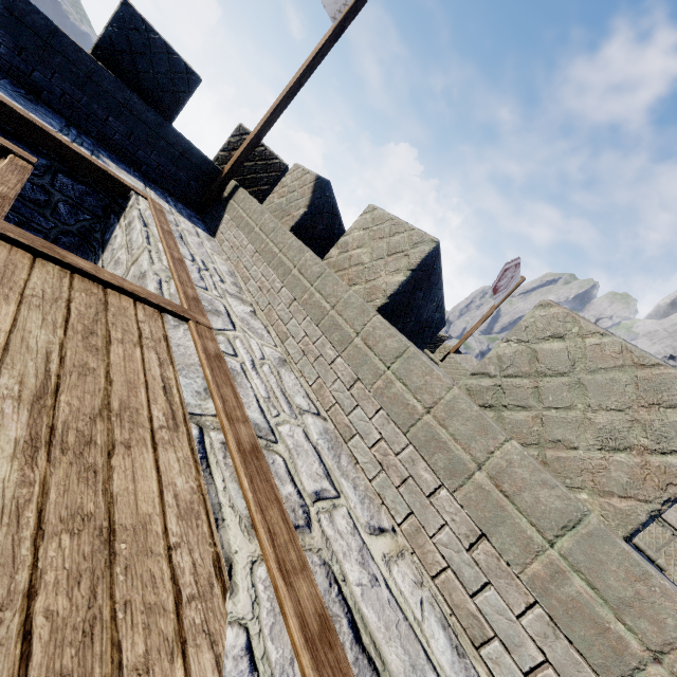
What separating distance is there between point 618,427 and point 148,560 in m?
2.57

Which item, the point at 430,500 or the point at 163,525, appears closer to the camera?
the point at 163,525

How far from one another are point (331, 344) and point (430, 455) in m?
1.48

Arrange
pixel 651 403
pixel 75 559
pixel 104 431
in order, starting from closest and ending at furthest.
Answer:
pixel 75 559 → pixel 104 431 → pixel 651 403

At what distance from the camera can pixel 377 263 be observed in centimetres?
389

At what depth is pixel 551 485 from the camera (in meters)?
1.97

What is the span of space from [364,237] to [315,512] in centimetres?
322

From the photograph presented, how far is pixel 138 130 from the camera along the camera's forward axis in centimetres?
582

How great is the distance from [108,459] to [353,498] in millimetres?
1567

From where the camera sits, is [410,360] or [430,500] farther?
[410,360]

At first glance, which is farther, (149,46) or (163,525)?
(149,46)

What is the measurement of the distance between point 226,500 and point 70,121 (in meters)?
6.81

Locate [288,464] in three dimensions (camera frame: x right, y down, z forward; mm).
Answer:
(-311, 783, 2096)

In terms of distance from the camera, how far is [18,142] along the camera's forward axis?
4.21 m

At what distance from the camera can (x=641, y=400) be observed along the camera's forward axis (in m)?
2.09

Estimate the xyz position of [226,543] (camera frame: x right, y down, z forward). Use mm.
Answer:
(-446, 818, 1353)

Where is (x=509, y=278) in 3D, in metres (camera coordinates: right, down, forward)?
(6.44, -2.25, 12.77)

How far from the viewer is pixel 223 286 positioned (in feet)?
13.8

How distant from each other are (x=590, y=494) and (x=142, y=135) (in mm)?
7690

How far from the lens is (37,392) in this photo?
129 cm

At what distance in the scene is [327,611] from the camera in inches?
54.6

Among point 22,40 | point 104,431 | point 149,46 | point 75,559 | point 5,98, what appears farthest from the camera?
point 149,46

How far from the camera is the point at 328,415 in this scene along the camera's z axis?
3.14 metres
